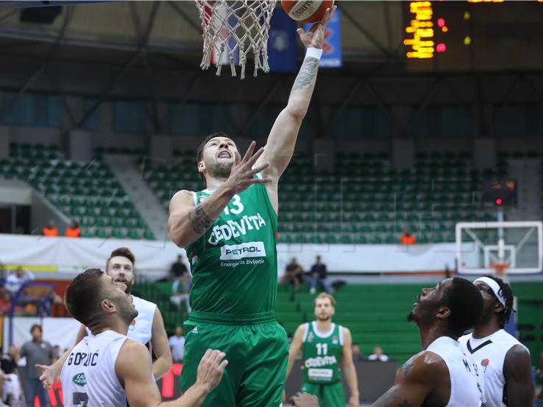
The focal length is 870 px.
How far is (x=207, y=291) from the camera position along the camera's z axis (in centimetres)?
493

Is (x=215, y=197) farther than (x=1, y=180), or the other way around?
(x=1, y=180)

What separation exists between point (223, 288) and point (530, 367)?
191 cm

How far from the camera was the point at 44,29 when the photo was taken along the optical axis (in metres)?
27.2

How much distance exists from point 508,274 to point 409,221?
273 inches

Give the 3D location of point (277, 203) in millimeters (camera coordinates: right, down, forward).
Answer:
(33, 0, 5266)

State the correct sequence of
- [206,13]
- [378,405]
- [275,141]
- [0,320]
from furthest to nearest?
[0,320] > [206,13] > [275,141] > [378,405]

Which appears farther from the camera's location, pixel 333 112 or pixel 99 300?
pixel 333 112

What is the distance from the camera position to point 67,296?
4.25m

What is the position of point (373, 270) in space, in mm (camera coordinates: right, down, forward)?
(2775, 1844, 23663)

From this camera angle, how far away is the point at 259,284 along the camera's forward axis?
491 centimetres

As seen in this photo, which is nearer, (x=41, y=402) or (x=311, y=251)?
(x=41, y=402)

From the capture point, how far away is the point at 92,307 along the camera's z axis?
422cm

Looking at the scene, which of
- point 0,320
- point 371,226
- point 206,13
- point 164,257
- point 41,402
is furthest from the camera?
point 371,226

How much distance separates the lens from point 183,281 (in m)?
21.6

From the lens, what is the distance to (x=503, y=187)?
49.3 ft

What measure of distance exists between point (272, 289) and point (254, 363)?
45 centimetres

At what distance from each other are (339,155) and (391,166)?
182cm

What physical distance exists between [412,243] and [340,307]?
332 centimetres

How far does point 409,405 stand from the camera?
4.12 m

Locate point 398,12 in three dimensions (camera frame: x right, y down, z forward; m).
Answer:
(4.19, -6.30, 28.50)

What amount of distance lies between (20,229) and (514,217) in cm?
1499

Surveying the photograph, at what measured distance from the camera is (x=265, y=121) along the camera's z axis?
99.8ft
